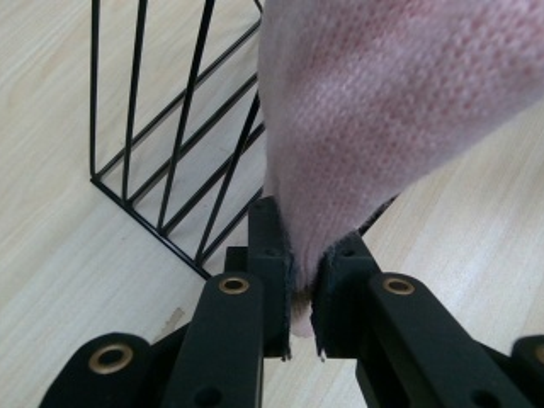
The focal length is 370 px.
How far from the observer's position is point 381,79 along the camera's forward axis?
0.064 m

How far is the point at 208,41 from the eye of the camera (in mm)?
303

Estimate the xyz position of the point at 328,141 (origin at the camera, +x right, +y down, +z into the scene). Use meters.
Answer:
(0.011, -0.012, 0.073)

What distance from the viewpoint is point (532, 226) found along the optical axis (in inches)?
10.32

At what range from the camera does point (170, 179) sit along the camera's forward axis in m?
0.214

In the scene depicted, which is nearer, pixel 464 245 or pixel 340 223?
pixel 340 223

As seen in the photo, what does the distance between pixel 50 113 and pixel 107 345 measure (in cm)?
27.5

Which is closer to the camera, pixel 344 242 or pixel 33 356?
pixel 344 242

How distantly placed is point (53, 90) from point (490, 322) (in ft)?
1.159

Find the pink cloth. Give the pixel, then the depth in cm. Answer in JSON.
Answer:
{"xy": [376, 119], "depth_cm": 6.6}

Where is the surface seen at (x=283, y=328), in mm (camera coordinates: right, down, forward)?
(2, 28, 83)

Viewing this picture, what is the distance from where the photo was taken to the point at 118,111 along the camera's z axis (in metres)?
0.277

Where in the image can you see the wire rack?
(170, 160)

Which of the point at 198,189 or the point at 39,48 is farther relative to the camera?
the point at 39,48

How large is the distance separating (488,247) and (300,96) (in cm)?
23.4

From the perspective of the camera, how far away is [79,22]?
0.998 ft

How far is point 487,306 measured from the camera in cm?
24.2

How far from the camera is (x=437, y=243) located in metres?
0.254

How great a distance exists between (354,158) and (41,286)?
23.6cm
